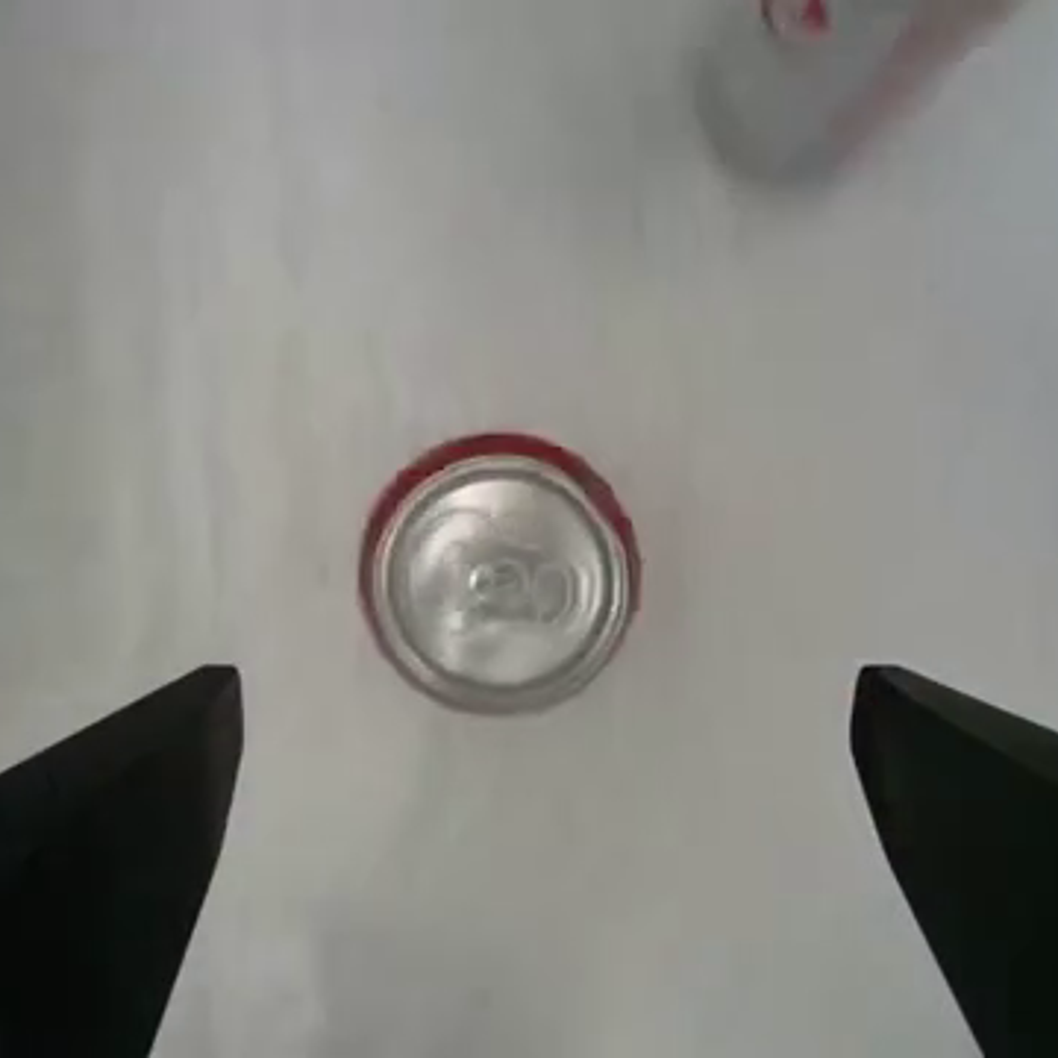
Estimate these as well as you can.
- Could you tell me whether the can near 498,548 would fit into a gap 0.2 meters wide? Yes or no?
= yes
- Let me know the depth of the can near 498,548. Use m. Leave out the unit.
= 0.326
